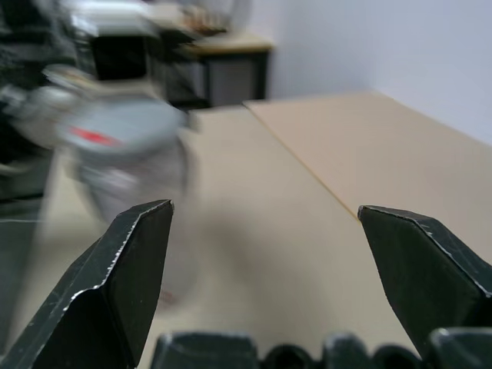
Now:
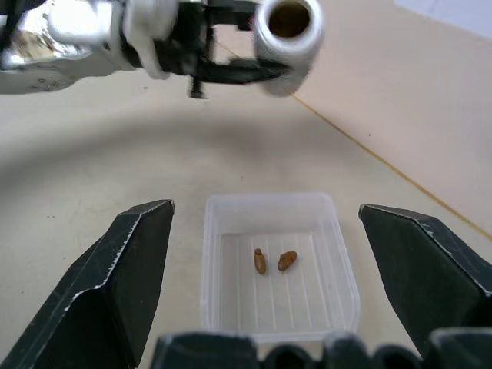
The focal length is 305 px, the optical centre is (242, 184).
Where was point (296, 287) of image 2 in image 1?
out of view
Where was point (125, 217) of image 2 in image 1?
on the gripper
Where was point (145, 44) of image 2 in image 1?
moved
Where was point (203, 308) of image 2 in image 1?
out of view
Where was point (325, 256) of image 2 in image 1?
out of view
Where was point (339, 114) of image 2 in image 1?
hidden
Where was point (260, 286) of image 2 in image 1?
out of view
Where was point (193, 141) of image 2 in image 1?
[248, 253]
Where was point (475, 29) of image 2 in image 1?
out of view
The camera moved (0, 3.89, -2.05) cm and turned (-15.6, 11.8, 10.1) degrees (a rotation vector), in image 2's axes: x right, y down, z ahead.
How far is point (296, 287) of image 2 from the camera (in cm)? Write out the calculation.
Same point in image 1: out of view, so can't triangulate
Estimated depth ≈ 24.8 cm
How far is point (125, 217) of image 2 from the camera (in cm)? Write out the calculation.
Same point in image 1: it moves with the camera, so can't triangulate
Estimated depth ≈ 7.7 cm
